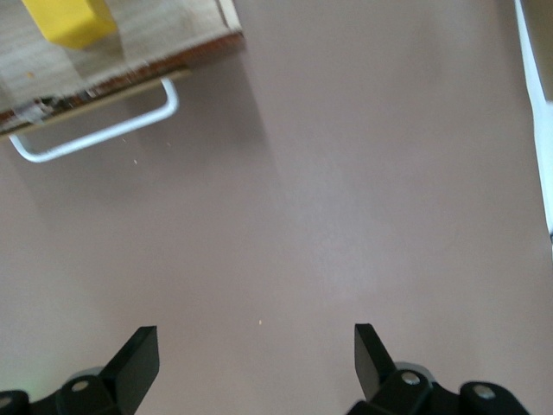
Give the depth of the handle at column 105, row 134 relative to the camera. Answer: The camera is 32.9 centimeters from the handle at column 105, row 134.
what depth is the yellow block at column 69, row 21 at Answer: The yellow block at column 69, row 21 sits about 28.1 centimeters away.
I'm checking: the surface at column 345, row 71 further than 20 centimeters from the camera? Answer: yes
what depth is the surface at column 491, row 347 at Answer: The depth is 57.8 centimeters.
